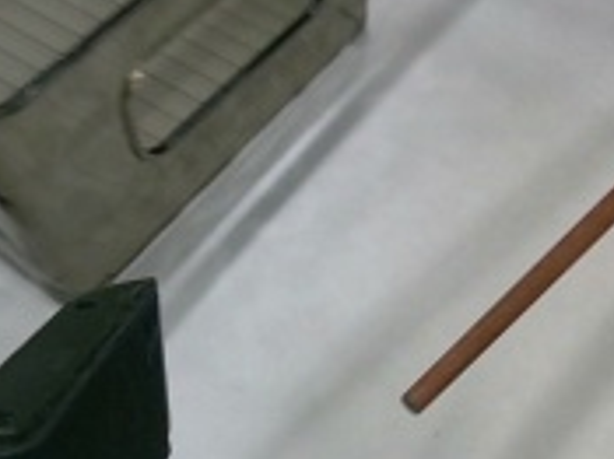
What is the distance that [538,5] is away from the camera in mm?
291

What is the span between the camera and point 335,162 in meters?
0.247

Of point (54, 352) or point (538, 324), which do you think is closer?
point (54, 352)

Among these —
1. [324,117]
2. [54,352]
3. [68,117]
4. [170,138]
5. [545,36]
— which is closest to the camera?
[54,352]

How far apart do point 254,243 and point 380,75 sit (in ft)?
0.270

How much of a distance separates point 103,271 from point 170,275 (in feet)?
0.061

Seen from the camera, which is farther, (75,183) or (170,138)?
(170,138)

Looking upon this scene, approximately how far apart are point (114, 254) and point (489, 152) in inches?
4.81

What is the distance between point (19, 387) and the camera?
7.4cm

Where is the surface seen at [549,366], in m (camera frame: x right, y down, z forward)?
(0.067, 0.038, 0.203)

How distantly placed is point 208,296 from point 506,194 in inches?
3.85

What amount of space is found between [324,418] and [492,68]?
0.145m

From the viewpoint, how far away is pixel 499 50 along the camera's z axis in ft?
0.907

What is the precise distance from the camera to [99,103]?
0.179m

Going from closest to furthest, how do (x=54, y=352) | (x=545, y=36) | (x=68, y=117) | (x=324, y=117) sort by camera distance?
(x=54, y=352), (x=68, y=117), (x=324, y=117), (x=545, y=36)

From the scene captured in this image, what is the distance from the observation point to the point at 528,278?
0.180m

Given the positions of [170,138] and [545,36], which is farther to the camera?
[545,36]

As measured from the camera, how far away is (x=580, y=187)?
0.239 m

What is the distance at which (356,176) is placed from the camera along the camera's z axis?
24.3 cm

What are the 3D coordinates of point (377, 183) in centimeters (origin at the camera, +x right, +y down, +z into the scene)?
(2.3, -1.4, 24.1)

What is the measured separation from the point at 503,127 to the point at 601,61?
0.052 metres

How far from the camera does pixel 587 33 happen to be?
0.282 m

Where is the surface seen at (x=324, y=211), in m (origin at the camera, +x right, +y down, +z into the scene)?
(0.006, -0.005, 0.236)
